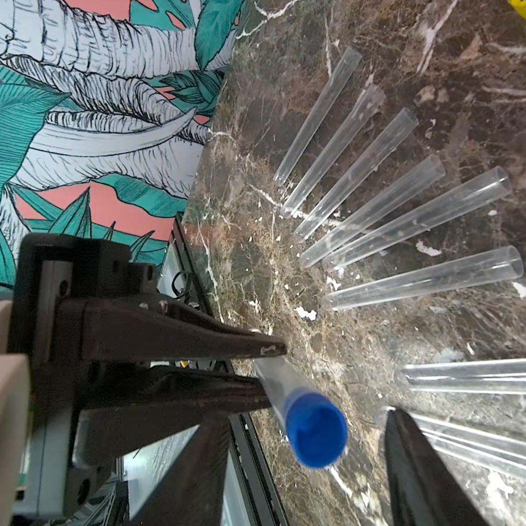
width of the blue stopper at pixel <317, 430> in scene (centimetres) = 1.6
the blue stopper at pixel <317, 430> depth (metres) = 0.091
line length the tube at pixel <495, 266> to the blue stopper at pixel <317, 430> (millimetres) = 138
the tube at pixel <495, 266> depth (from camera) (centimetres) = 18.1
